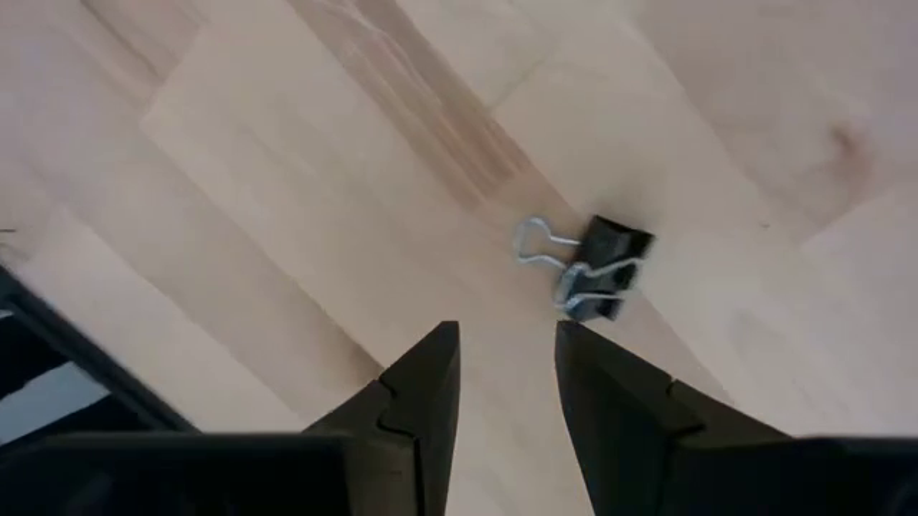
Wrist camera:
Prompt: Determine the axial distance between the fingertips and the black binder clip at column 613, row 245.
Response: About 4.5 cm.

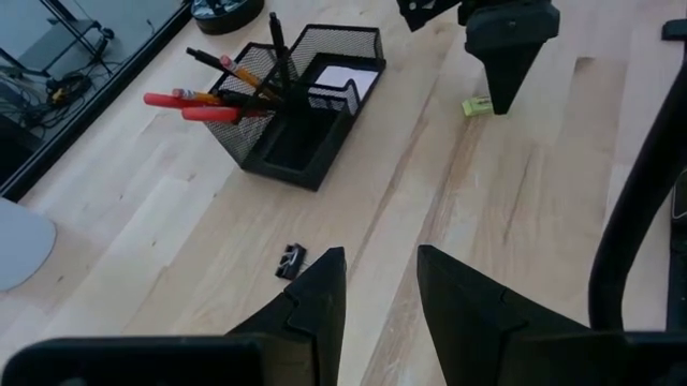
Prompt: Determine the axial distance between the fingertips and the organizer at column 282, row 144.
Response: About 30.6 cm.

